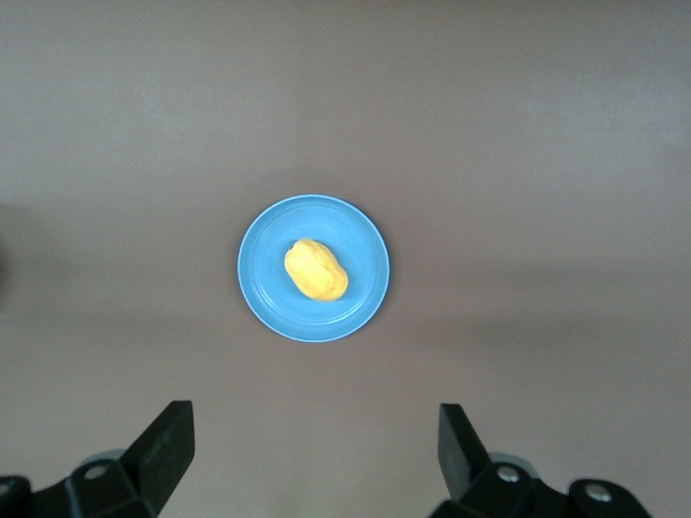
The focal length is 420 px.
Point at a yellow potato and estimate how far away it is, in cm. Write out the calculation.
Position in the image: (310, 263)
Endpoints: (295, 243), (336, 299)
Size in the image = √((336 − 295)² + (299 − 243)²) = 69 px
Actual size ≈ 8.8 cm
Depth = focal length × actual size / size in the image = 420 × 8.8 / 69 = 53.6 cm
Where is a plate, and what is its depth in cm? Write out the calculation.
Position in the image: (327, 220)
Endpoints: (238, 268), (389, 268)
Size in the image = 389 − 238 = 151 px
Actual size ≈ 19.9 cm
Depth = focal length × actual size / size in the image = 420 × 19.9 / 151 = 55.4 cm
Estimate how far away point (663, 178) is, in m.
0.53
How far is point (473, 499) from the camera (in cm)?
9.6
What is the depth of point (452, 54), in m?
0.51
